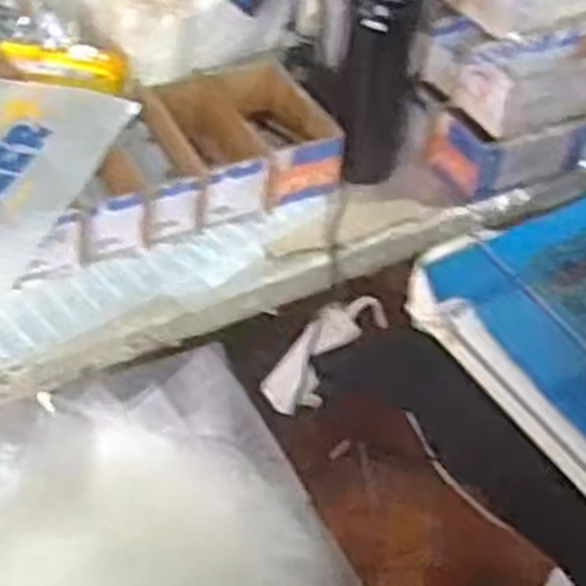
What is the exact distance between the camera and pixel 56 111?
104.9 cm

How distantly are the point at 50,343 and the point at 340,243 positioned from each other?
31.6cm

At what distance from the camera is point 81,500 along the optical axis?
1.226 metres

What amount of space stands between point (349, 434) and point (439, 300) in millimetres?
1017

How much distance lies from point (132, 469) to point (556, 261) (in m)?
0.680

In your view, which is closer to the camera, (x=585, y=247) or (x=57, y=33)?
(x=585, y=247)

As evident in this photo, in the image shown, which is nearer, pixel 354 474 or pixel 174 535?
pixel 174 535

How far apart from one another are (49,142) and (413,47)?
1.345ft

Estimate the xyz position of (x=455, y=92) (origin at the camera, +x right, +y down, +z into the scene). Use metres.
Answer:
(0.177, -0.219, 1.092)

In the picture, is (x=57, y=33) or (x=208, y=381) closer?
(x=57, y=33)

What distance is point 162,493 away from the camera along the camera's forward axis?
1259mm

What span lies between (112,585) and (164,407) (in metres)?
0.238

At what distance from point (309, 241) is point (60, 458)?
449mm

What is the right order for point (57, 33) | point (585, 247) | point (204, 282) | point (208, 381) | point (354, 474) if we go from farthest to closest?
point (354, 474), point (208, 381), point (57, 33), point (204, 282), point (585, 247)

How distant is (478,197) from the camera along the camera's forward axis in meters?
1.141

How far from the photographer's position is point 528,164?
115.1 cm

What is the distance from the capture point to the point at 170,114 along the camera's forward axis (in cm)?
106.9

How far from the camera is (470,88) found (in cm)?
107.8

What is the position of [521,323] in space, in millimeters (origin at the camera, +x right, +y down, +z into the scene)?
(160, 20, 717)

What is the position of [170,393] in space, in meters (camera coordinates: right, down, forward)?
(-0.158, 0.128, 1.311)

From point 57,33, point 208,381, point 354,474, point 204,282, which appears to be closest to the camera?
point 204,282

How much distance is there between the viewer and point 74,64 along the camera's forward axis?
1.127 m

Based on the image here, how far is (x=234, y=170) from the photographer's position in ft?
3.333
